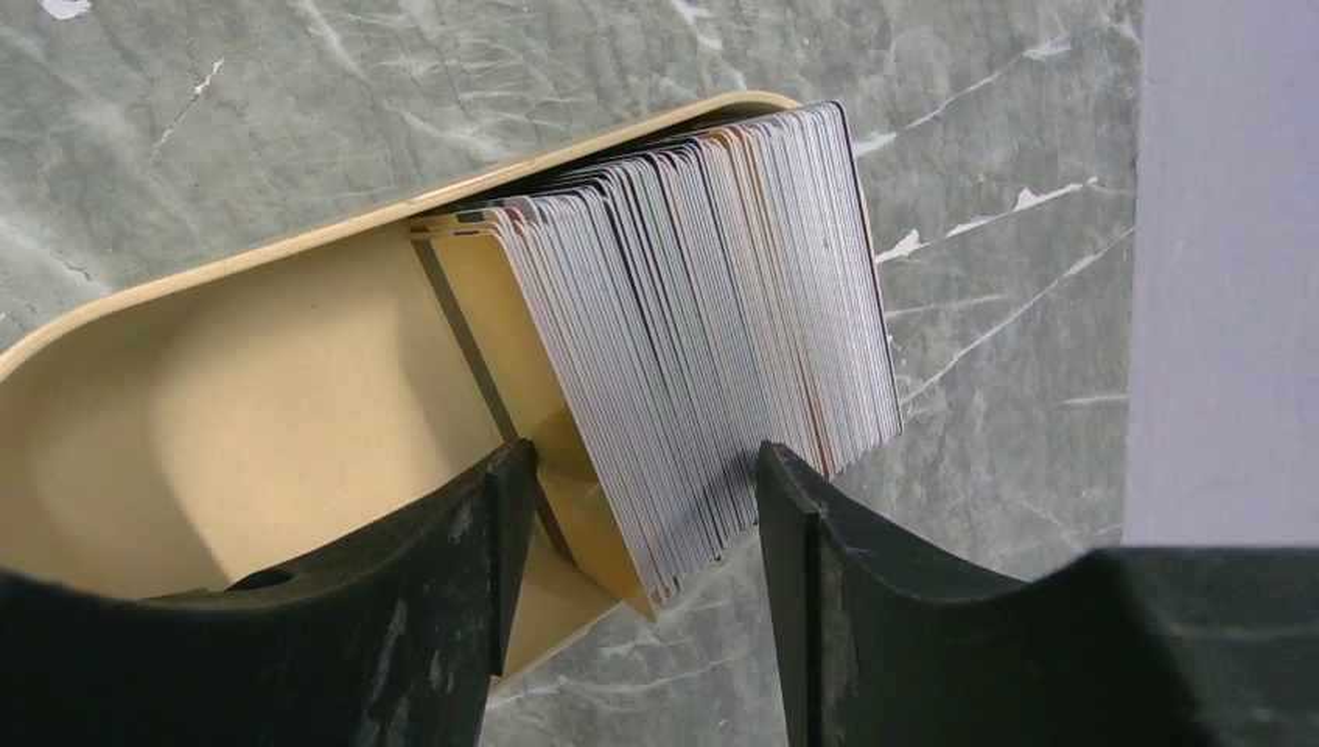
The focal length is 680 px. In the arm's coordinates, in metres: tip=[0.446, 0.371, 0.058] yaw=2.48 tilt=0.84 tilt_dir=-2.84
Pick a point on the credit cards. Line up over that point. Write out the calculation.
Credit cards: pixel (708, 329)
Where the gripper would land: (645, 454)
Offset right in the image ≈ 0.008 m
Offset up in the image ≈ 0.028 m
Image right, in the arm's axes = (cos(yaw), sin(yaw)) = (cos(2.48), sin(2.48)) = (-0.789, 0.614)
Image up, in the arm's axes = (-sin(yaw), cos(yaw)) = (-0.614, -0.789)
Move = offset right * image right + offset up * image up = 0.008 * (-0.789, 0.614) + 0.028 * (-0.614, -0.789) = (-0.024, -0.017) m
Target = tip + move = (0.446, 0.371) + (-0.024, -0.017) = (0.422, 0.354) m
Length of the move = sqrt((-0.024)^2 + (-0.017)^2) = 0.029 m
Lined up before moving (within 0.02 m)? 0.029 >= 0.02, so no
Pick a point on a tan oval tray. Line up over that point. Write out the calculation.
Tan oval tray: pixel (265, 406)
Where the gripper would land: (645, 454)
Offset right in the image ≈ -0.070 m
Offset up in the image ≈ 0.012 m
Image right, in the arm's axes = (cos(yaw), sin(yaw)) = (cos(2.48), sin(2.48)) = (-0.789, 0.614)
Image up, in the arm's axes = (-sin(yaw), cos(yaw)) = (-0.614, -0.789)
Move = offset right * image right + offset up * image up = -0.070 * (-0.789, 0.614) + 0.012 * (-0.614, -0.789) = (0.048, -0.052) m
Target = tip + move = (0.446, 0.371) + (0.048, -0.052) = (0.494, 0.319) m
Length of the move = sqrt(0.048^2 + (-0.052)^2) = 0.071 m
Lined up before moving (within 0.02 m)? 0.071 >= 0.02, so no
